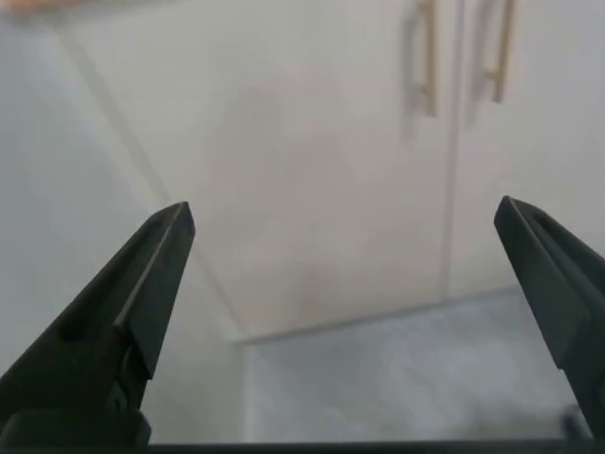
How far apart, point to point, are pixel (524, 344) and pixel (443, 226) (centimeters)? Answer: 36.3 centimeters.
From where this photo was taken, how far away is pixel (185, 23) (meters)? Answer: 0.367 meters.
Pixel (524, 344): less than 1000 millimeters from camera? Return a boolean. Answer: True
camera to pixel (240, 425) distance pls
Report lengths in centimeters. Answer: 72.3 centimeters.
